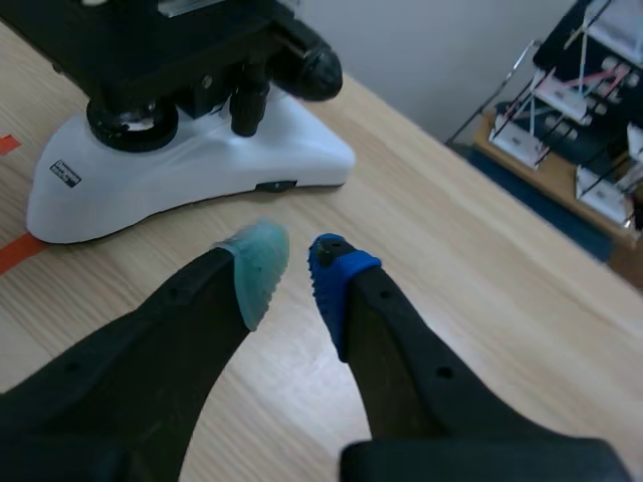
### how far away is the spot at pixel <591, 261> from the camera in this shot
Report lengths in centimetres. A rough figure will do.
51 cm.

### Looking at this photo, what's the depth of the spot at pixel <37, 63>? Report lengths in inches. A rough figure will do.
16 in.

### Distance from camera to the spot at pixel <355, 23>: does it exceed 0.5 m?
Yes.

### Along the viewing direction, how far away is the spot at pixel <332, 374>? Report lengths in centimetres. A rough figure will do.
33 cm.

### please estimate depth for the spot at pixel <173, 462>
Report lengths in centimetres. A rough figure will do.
8 cm.

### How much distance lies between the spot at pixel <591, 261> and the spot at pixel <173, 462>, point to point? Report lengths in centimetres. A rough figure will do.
57 cm.

